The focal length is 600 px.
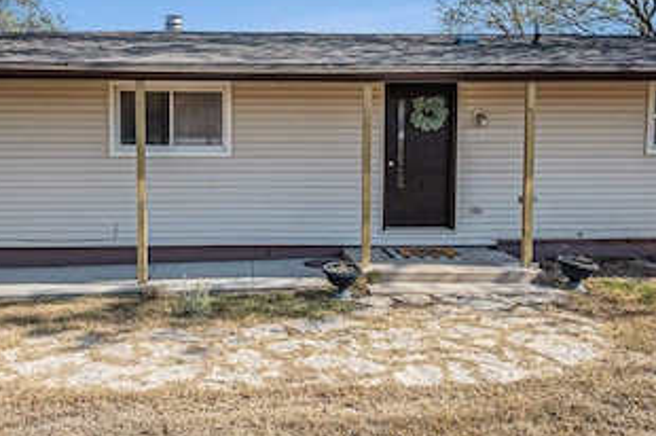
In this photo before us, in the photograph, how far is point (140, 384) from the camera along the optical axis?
4123 mm

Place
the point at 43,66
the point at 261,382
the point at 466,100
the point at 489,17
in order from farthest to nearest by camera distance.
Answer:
the point at 489,17, the point at 466,100, the point at 43,66, the point at 261,382

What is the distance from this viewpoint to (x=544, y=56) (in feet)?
26.4

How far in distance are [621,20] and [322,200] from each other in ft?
47.5

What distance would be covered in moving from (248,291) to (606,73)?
476cm

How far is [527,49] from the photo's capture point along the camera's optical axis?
8.63 m

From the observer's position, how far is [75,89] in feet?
22.9

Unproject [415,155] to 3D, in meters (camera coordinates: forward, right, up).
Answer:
(8.39, 1.14, 0.89)

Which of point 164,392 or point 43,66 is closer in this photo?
point 164,392

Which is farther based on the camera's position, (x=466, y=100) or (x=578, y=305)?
(x=466, y=100)

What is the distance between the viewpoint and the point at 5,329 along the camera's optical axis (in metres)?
5.05

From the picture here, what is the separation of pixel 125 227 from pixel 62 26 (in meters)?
14.2

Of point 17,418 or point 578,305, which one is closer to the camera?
point 17,418

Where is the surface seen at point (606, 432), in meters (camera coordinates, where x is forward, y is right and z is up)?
(3.80, 1.49, -1.14)

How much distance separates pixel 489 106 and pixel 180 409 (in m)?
6.04

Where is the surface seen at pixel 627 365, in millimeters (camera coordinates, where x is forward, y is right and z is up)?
(4885, 2089, -1003)

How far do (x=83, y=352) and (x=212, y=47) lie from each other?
4.33 metres

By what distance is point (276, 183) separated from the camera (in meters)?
7.75

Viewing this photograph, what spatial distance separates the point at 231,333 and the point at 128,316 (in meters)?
1.10

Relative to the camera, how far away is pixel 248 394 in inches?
159

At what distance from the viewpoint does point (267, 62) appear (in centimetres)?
648

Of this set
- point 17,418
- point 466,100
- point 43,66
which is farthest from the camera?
point 466,100

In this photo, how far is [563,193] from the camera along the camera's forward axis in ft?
27.9
